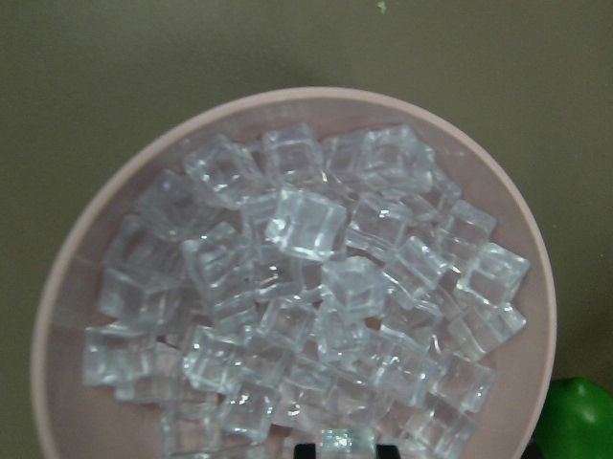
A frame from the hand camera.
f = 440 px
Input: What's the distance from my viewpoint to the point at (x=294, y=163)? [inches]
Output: Approximately 7.3 inches.
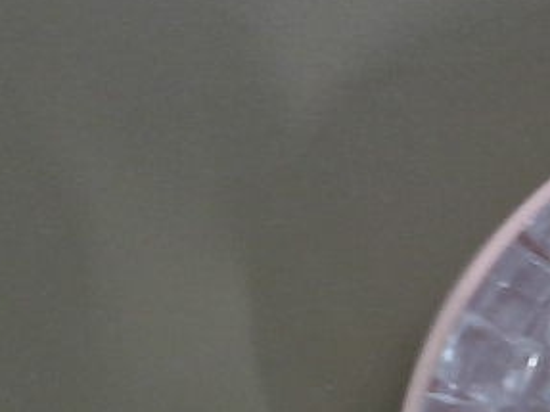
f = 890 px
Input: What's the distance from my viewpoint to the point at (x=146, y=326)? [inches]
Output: Approximately 11.5 inches.
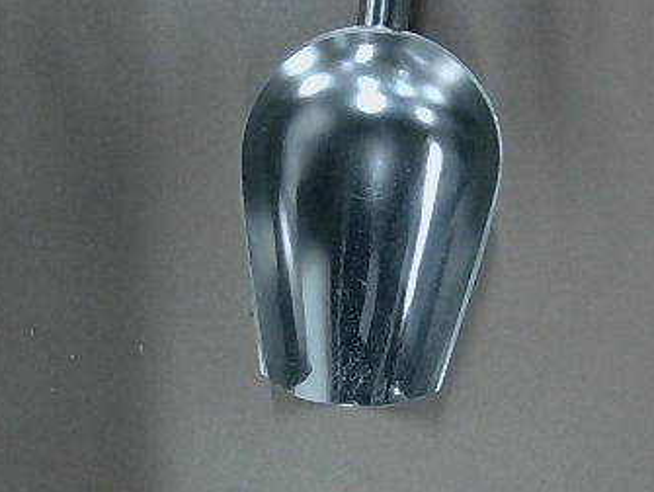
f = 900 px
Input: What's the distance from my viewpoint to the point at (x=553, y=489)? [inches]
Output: Approximately 14.4 inches.
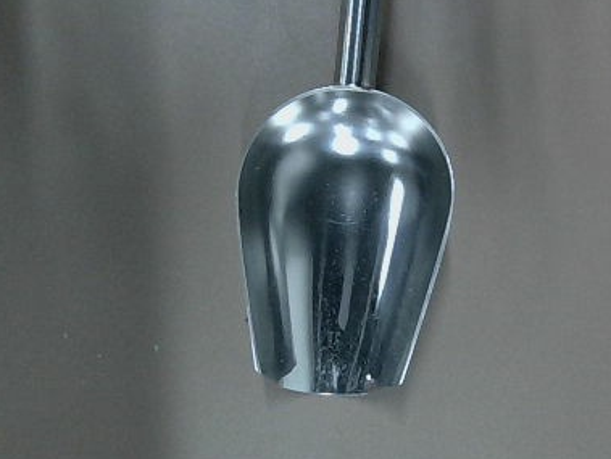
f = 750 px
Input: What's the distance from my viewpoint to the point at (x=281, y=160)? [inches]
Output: Approximately 13.1 inches.
